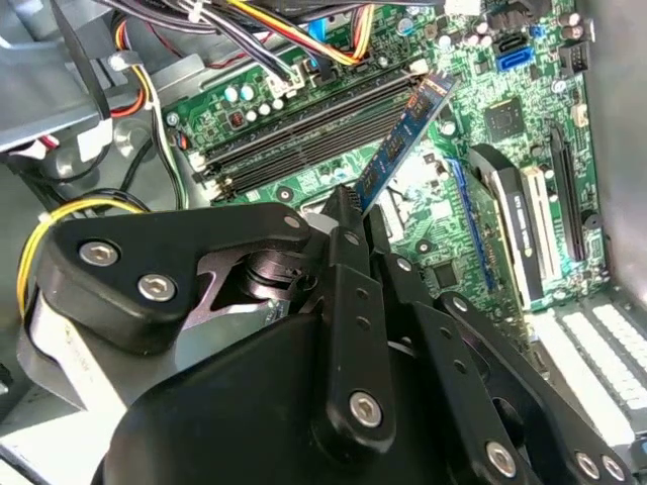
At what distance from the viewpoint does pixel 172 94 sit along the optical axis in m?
0.250

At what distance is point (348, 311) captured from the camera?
87 mm

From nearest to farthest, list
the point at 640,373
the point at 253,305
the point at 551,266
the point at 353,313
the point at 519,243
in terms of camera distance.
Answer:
the point at 353,313
the point at 253,305
the point at 519,243
the point at 640,373
the point at 551,266

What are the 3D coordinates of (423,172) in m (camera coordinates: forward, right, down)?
(0.263, 0.066, -0.044)

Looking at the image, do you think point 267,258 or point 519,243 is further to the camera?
point 519,243

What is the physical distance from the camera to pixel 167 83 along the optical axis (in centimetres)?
24.6

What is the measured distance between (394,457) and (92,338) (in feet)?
0.186

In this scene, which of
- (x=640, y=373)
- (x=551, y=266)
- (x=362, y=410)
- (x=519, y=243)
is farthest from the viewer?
(x=551, y=266)

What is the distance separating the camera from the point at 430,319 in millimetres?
100

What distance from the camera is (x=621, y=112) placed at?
0.216 meters

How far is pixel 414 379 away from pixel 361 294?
0.023 metres

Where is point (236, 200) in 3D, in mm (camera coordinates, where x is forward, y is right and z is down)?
(276, -59, -27)

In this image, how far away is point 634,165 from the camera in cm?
22.3

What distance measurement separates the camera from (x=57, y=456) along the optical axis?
0.187 metres

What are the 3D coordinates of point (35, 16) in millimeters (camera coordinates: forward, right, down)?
(232, -168, -130)

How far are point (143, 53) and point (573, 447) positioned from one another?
0.279 metres

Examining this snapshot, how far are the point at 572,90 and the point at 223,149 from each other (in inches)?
8.33

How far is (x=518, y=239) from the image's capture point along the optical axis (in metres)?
0.206

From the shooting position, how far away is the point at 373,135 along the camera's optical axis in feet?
0.823

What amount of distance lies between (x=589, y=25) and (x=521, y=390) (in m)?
0.205

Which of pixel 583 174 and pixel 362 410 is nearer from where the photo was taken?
pixel 362 410

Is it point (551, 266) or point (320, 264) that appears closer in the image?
point (320, 264)

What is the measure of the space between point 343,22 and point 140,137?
152 mm
